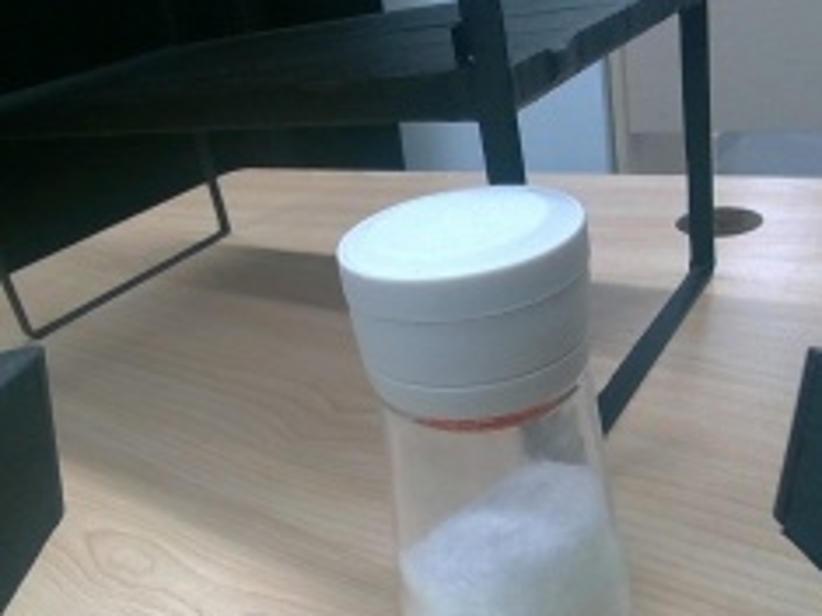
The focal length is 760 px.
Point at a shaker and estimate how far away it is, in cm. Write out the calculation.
Pixel: (494, 442)
Endpoints: (392, 462), (600, 437)
Span in pixels = √((600 − 392)² + (462 − 437)²) = 209 px
True span ≈ 5.2 cm
Depth = focal length × true span ÷ span in pixels = 760 × 5.2 ÷ 209 = 18.9 cm
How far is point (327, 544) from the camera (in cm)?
29.3
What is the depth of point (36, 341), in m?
0.538
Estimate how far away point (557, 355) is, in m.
0.166
